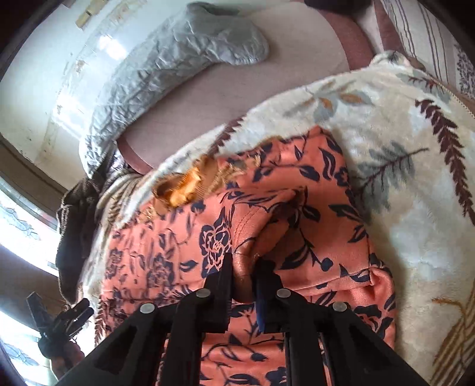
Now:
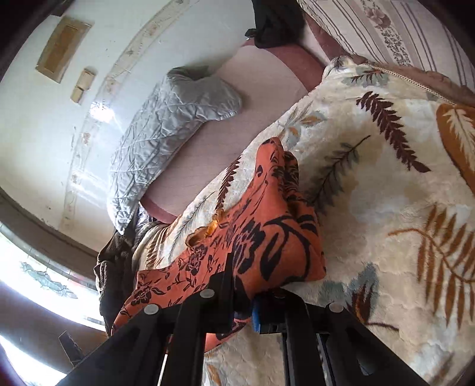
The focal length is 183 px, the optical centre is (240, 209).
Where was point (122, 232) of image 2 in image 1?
[90, 176]
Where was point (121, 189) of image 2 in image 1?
[96, 126]
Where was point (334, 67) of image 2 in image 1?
[387, 59]
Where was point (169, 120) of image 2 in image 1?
[170, 49]
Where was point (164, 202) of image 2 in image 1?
[141, 149]
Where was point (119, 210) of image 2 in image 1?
[89, 150]
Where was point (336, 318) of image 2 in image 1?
on the gripper
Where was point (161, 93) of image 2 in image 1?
[172, 22]
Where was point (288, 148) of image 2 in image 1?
[316, 120]
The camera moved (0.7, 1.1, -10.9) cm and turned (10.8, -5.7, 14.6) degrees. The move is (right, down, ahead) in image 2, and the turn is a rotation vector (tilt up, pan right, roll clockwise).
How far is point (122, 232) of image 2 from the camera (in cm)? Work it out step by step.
In image 1: (90, 176)
Lens distortion: too large to triangulate
Estimated depth ~ 62.3 cm
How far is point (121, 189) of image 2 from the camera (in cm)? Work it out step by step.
In image 1: (96, 126)
Lens distortion: too large to triangulate
Estimated depth ~ 50.8 cm
